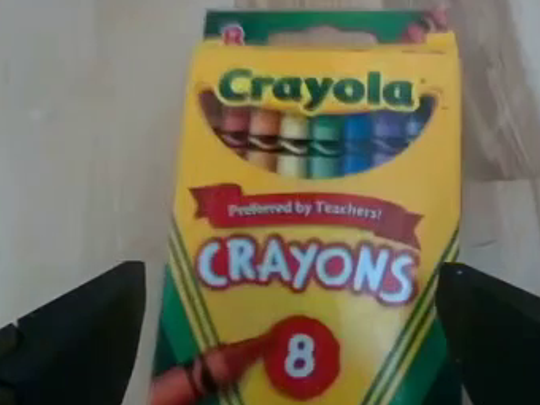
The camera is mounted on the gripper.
The distance between the lens and the yellow crayon box seen at (x=315, y=224) is 123 mm.
The camera is separated from the spot at pixel (x=320, y=19) by 149 mm.
The spot at pixel (x=288, y=391) has a depth from the camera of 114 mm.
Comparing the spot at pixel (x=497, y=43) and the spot at pixel (x=393, y=318), the smaller distance from the camera belongs to the spot at pixel (x=393, y=318).
The spot at pixel (x=410, y=181) appears at a camera distance of 124 mm.
Relative to the camera, the spot at pixel (x=451, y=188) sits at a depth of 124 mm.
Measured from the camera, the spot at pixel (x=27, y=267) is 139 mm away.
The segment joining the yellow crayon box seen at (x=315, y=224) and the spot at pixel (x=410, y=181) has a length of 25 mm.
